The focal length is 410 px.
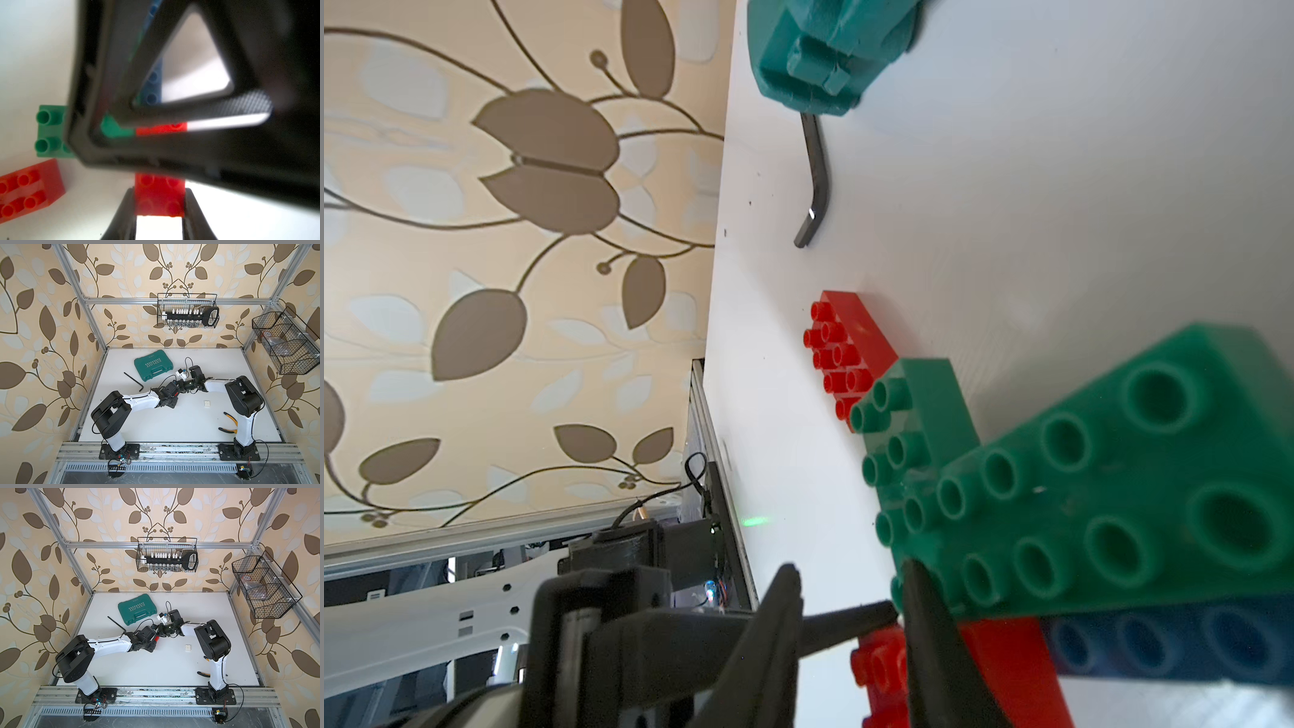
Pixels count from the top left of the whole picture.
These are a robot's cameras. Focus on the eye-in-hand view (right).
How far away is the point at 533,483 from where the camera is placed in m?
0.720

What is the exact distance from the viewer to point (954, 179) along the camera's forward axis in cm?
13.4

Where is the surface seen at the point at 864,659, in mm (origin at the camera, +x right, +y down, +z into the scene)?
(19, 89, 133)

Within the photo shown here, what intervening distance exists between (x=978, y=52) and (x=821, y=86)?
0.079 metres

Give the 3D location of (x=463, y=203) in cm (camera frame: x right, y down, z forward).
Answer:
(-39.2, -17.3, 49.8)

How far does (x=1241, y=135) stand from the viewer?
0.069m

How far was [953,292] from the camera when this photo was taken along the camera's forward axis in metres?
0.136

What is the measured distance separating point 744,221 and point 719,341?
0.157 meters

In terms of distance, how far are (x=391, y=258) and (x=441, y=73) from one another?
20.4 centimetres

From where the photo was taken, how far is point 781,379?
28.4 cm

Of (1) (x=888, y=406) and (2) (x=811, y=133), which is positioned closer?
(1) (x=888, y=406)

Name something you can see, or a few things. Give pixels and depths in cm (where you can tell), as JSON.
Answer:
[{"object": "loose red brick", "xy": [846, 346], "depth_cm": 16.6}, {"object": "partly built pinwheel", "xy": [1135, 505]}]

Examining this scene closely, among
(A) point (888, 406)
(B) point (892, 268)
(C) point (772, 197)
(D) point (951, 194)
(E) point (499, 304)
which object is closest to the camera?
(A) point (888, 406)

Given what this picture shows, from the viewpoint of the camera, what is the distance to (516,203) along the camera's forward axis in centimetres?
51.2

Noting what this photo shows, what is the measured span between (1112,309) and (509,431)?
77.9 cm

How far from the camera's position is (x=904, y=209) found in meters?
0.159

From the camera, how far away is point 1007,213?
0.115 m

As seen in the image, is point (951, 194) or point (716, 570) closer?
point (951, 194)
